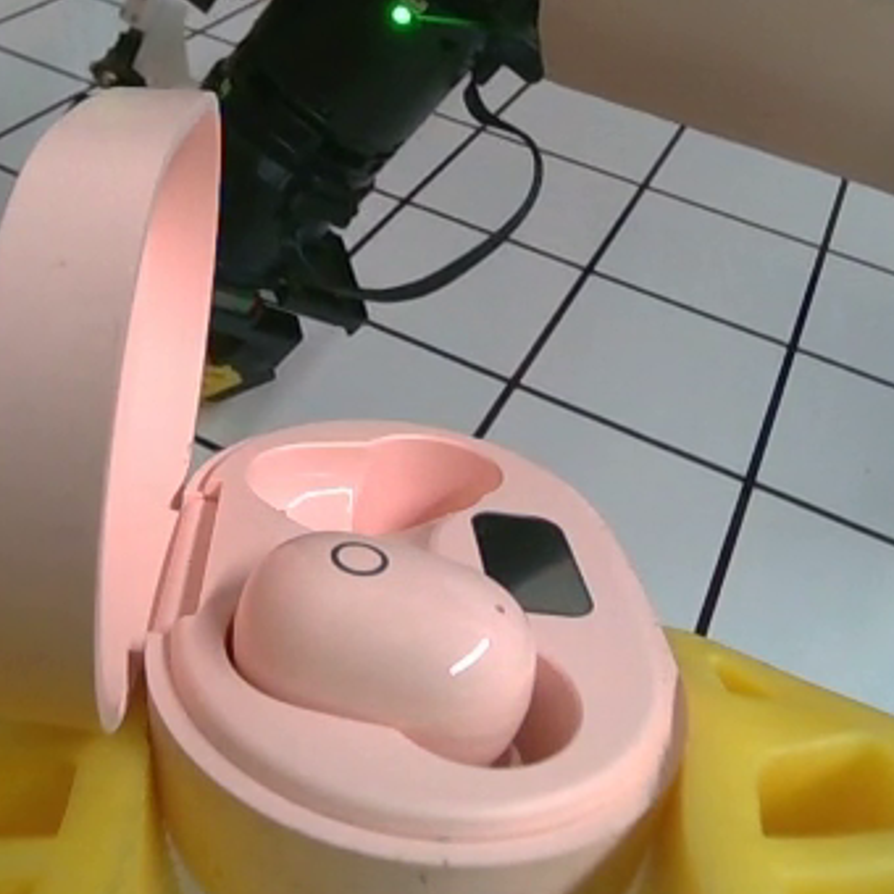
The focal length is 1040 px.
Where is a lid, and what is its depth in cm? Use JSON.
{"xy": [77, 419], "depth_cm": 5.4}
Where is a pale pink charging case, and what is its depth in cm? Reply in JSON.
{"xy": [101, 569], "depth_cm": 5.9}
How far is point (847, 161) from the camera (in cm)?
67.7
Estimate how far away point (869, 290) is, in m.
0.524
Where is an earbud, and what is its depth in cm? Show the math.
Position in the image: (374, 629)
Endpoints: (246, 588), (532, 687)
Apparent span = √((532 - 246)² + (687 - 588)²) = 303 px
Actual span ≈ 2.1 cm
Distance = focal length · actual span / apparent span = 1040 · 2.1 / 303 = 7.2 cm
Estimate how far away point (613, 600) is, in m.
0.083
